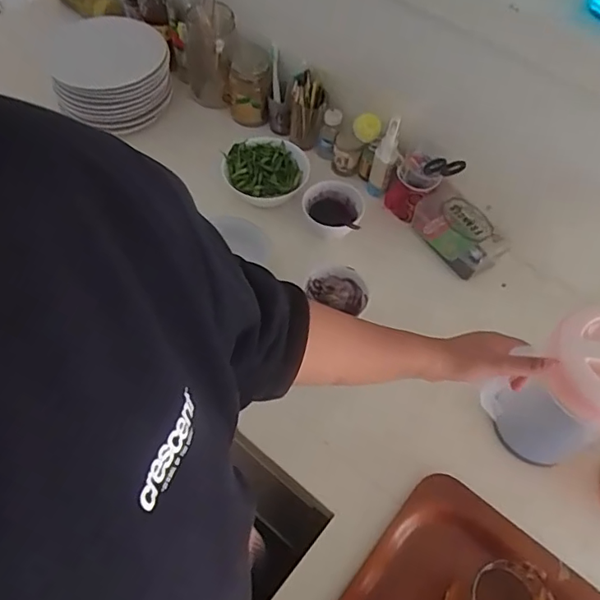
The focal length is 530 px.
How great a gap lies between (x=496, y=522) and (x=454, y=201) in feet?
1.582

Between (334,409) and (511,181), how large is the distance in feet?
1.450

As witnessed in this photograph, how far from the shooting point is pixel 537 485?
2.280ft

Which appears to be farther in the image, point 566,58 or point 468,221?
point 468,221

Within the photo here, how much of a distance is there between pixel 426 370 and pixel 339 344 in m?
0.101

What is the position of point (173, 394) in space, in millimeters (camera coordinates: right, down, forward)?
(-64, 47, 266)

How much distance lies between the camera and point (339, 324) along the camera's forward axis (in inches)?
20.94

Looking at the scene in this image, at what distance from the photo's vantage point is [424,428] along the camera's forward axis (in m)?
0.703

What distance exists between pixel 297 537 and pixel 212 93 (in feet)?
2.636

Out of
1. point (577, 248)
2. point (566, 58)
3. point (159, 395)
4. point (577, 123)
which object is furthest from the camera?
point (577, 248)

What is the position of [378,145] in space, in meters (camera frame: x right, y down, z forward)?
(0.130, -0.255, 0.881)

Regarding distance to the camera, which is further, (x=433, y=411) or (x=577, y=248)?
(x=577, y=248)

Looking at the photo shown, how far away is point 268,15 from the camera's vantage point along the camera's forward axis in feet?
3.124

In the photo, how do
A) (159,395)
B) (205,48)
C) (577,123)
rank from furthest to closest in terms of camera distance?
(205,48) > (577,123) > (159,395)

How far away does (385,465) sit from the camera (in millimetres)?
694

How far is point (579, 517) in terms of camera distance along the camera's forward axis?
2.243 feet

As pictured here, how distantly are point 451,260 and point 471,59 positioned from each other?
301mm

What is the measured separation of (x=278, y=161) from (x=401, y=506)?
0.589 metres

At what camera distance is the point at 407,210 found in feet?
2.956

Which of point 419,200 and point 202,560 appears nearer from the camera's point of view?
point 202,560

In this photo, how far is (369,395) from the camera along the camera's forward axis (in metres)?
0.727

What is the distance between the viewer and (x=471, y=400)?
72.7 cm

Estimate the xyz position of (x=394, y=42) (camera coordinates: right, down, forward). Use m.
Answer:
(0.140, -0.384, 0.793)
